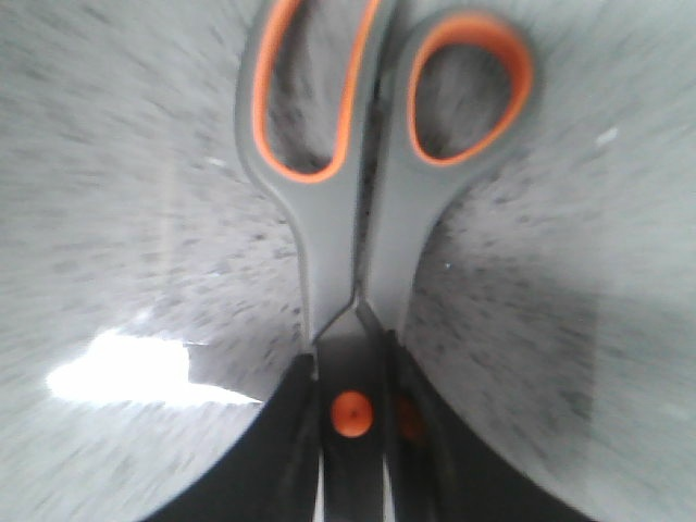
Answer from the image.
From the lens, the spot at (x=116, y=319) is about 0.167 m away.
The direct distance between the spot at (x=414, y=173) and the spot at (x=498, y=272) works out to 0.055 m.
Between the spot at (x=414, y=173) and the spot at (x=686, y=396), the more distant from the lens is the spot at (x=686, y=396).
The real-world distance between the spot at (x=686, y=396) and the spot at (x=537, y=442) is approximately 0.050 m.
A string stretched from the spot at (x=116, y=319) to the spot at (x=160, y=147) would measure 0.055 m.
